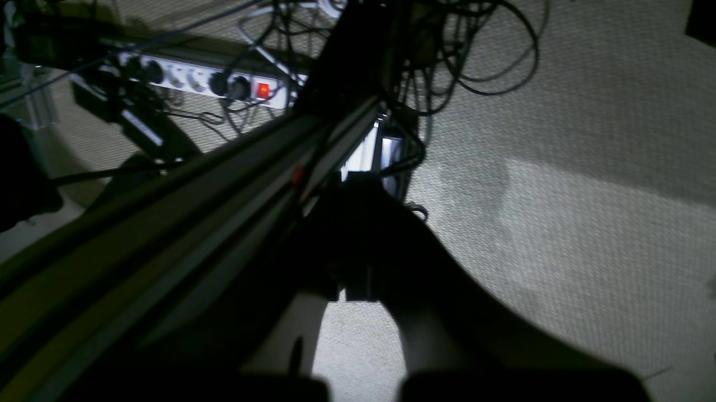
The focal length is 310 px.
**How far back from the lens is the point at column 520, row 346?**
51 mm

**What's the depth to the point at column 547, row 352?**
50 mm

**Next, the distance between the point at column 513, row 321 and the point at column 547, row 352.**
7 mm

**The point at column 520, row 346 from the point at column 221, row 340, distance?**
50 mm

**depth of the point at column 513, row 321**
56 mm

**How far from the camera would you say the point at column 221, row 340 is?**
51 mm

